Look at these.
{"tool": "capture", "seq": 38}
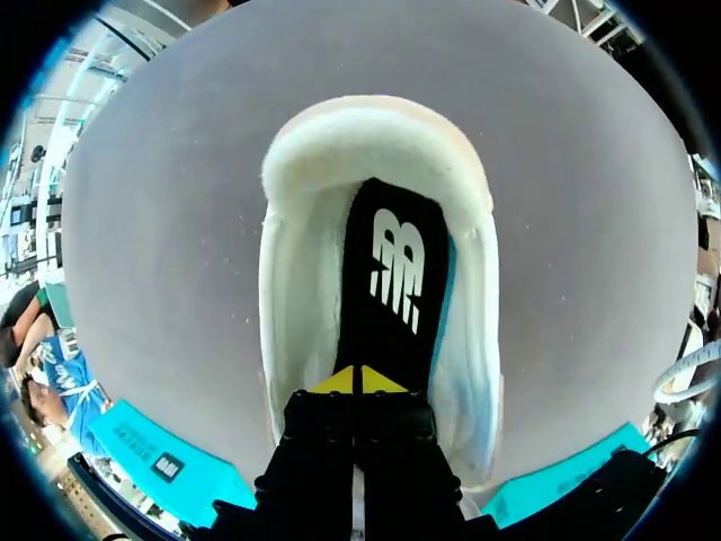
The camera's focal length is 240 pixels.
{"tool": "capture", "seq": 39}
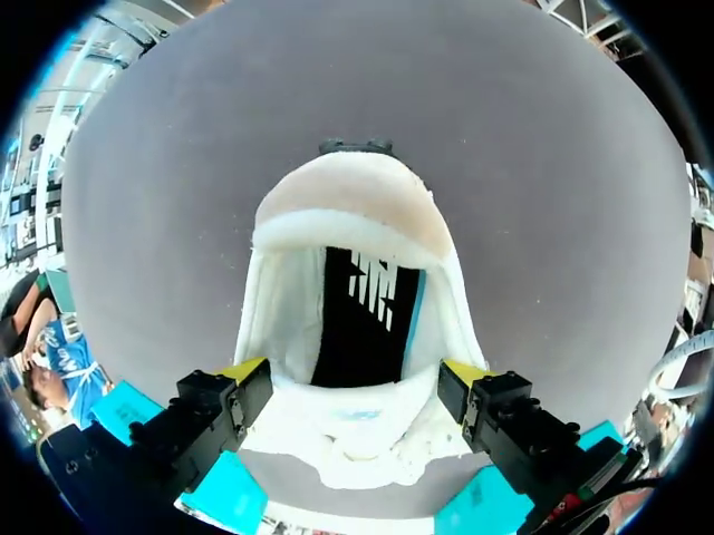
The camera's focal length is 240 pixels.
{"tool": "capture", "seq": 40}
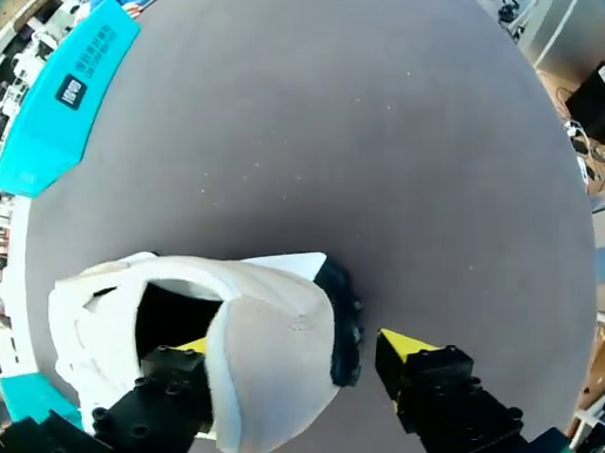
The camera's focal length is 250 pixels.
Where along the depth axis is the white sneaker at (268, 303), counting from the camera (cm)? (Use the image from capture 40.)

approx. 7.8 cm

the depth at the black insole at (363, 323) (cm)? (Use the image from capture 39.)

approx. 12.8 cm

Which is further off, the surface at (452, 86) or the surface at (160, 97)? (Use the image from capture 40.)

the surface at (160, 97)

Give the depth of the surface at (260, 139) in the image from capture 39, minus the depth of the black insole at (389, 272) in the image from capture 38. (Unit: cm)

3.8 cm

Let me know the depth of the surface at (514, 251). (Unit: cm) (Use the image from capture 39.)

approx. 15.2 cm

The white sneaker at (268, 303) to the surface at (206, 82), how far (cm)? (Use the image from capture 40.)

approx. 25.6 cm

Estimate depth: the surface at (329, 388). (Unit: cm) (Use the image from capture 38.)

approx. 8.6 cm

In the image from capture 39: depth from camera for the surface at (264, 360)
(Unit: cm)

approx. 9.5 cm

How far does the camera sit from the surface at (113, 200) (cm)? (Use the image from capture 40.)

approx. 22.4 cm

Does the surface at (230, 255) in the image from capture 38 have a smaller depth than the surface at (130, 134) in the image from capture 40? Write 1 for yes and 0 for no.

1

